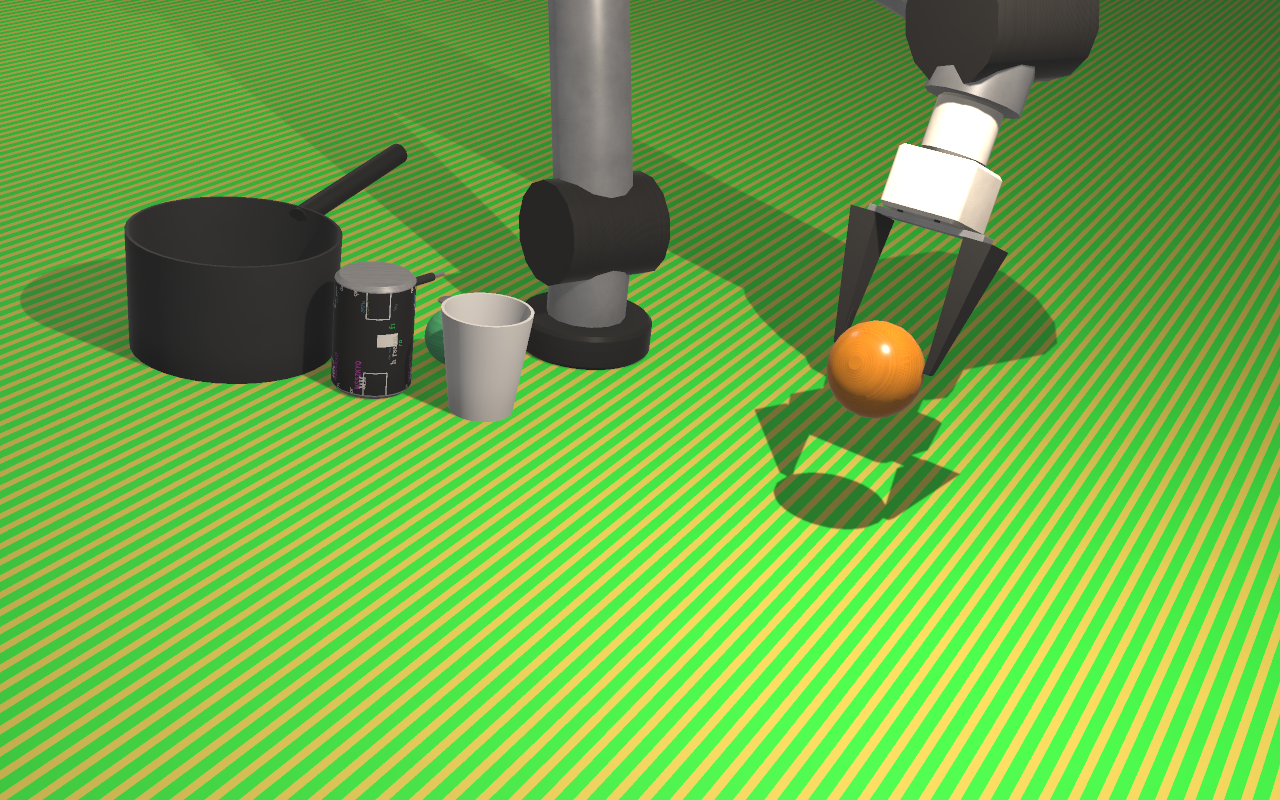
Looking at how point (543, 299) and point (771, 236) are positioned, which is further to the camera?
point (771, 236)

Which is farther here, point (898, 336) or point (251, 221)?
point (251, 221)

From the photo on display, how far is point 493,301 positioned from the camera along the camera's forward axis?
5.333 feet

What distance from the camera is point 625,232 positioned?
1.71m

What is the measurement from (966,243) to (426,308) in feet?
2.19

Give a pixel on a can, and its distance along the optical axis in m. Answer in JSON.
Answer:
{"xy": [373, 329], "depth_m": 1.590}

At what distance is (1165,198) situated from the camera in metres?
2.52

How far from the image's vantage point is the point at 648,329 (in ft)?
5.79

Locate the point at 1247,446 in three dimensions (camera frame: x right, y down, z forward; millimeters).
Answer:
(596, 46, 1733)

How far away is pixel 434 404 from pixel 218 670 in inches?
18.65

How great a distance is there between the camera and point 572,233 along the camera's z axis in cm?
167.3

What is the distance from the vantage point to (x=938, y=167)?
1383 millimetres

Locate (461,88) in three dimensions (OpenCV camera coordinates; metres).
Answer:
(-0.270, -0.471, 2.674)

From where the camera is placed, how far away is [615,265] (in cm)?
171.8

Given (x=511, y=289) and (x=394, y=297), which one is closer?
(x=394, y=297)

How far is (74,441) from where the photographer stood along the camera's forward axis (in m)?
1.48

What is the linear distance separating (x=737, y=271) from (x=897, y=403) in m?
0.68

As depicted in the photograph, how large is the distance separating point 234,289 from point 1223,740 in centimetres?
90.9
